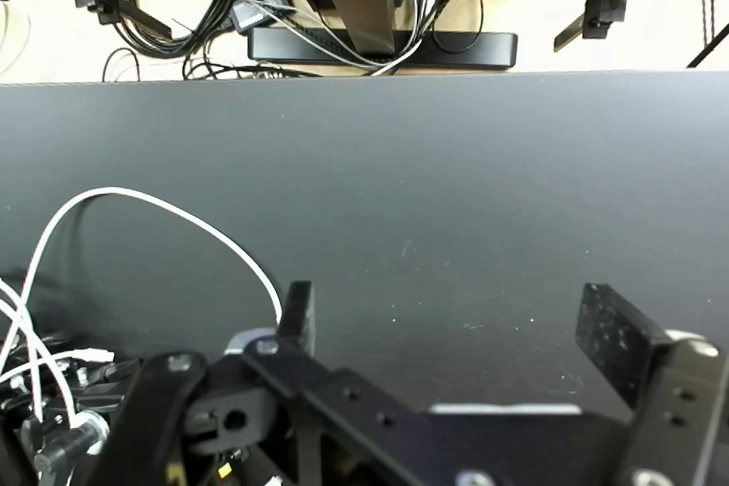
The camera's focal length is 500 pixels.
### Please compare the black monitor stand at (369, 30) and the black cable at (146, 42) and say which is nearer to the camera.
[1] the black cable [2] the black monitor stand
2

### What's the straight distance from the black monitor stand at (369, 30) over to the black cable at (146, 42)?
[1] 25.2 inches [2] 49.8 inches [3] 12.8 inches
1

